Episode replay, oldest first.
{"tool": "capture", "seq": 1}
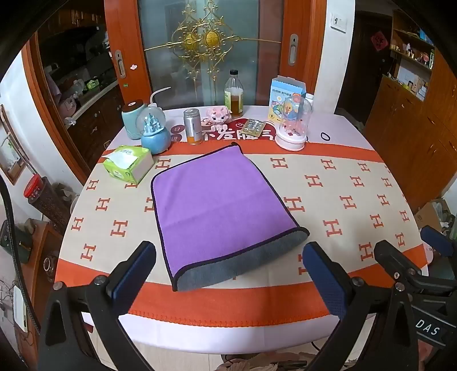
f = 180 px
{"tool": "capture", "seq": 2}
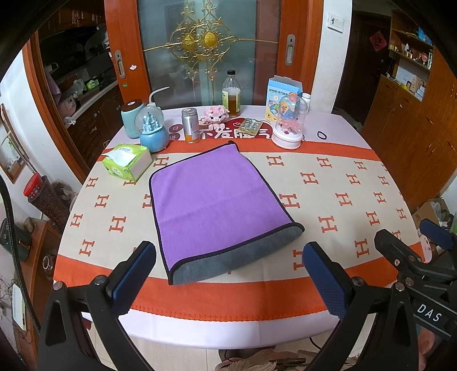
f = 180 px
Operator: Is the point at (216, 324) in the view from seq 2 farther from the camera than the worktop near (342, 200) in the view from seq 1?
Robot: Nope
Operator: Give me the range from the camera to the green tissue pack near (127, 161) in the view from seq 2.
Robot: 422 millimeters
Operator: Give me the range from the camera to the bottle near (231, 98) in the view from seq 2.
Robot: 607 millimeters
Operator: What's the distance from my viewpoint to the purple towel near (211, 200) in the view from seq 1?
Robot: 413 millimeters
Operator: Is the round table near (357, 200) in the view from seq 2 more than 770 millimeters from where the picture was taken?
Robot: Nope
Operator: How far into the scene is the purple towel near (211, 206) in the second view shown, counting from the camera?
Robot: 405 millimeters
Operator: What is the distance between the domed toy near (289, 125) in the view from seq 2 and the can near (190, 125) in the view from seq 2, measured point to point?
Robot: 310 millimeters
